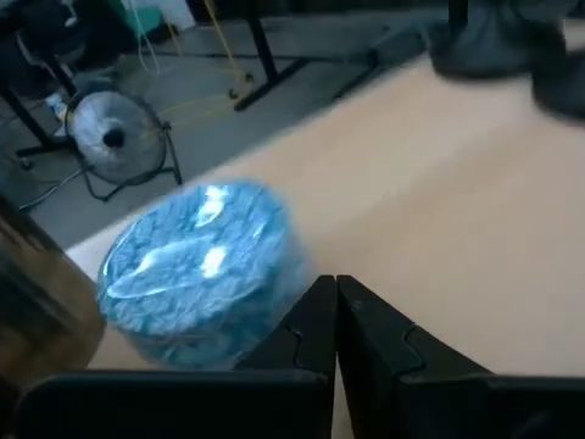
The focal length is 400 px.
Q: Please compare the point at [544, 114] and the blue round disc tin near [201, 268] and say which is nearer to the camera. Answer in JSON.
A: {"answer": "blue round disc tin near [201, 268]"}
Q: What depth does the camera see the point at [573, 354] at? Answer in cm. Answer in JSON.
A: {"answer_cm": 10.0}
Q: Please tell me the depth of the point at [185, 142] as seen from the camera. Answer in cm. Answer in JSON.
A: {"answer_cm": 253.9}
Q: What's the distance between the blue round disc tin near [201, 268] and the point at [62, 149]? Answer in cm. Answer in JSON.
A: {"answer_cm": 335.7}
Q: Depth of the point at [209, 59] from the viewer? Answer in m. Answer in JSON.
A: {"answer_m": 3.637}
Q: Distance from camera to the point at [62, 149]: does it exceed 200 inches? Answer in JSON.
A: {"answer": false}
